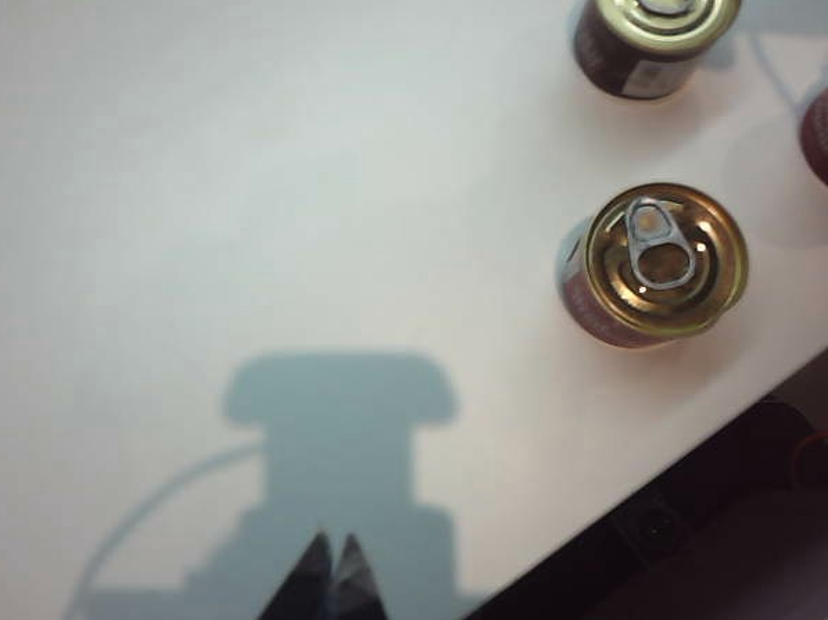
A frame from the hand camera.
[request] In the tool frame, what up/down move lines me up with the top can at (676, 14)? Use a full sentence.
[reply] For the arm to point straight at the top can at (676, 14), its up/down shift in gripper coordinates is 6.1 cm up.
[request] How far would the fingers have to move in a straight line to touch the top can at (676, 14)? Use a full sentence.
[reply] The separation between the fingertips and the top can at (676, 14) measures 22.4 cm.
